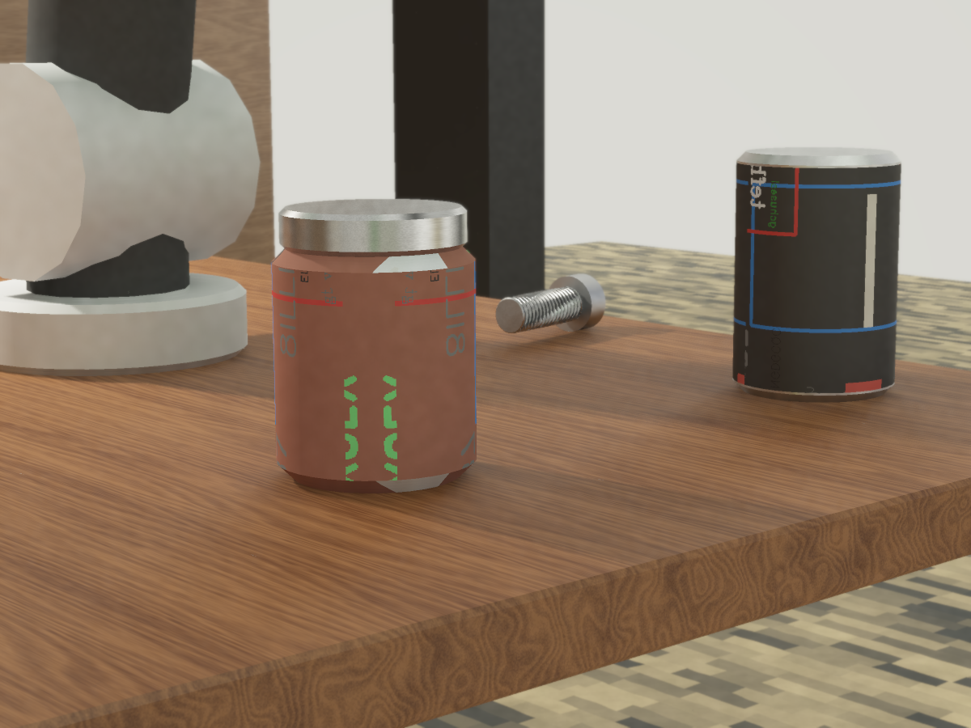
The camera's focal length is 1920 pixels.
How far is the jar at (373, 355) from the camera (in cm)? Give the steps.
Real size ≈ 11.0 cm
Opposite edges: (372, 199), (374, 492)
Apparent size = √((374 - 372)² + (492 - 199)²) = 293 px
Depth = focal length · real size / apparent size = 1920 · 11.0 / 293 = 72.1 cm
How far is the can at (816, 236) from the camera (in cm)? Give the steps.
Real size ≈ 11.3 cm
Opposite edges: (814, 402), (818, 147)
Apparent size = √((818 - 814)² + (402 - 147)²) = 255 px
Depth = focal length · real size / apparent size = 1920 · 11.3 / 255 = 85.1 cm
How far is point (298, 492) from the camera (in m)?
0.70
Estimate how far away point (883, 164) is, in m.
0.84
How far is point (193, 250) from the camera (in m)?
1.00
